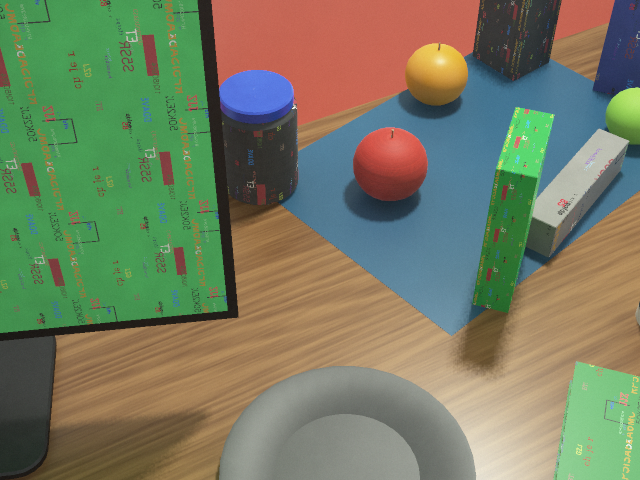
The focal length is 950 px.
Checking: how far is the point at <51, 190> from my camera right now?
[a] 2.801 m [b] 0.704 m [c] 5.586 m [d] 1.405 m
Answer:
b
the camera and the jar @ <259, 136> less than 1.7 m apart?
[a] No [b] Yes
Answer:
b
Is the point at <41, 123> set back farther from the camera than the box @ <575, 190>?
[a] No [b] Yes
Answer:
a
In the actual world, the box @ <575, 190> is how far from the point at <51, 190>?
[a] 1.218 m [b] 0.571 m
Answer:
b
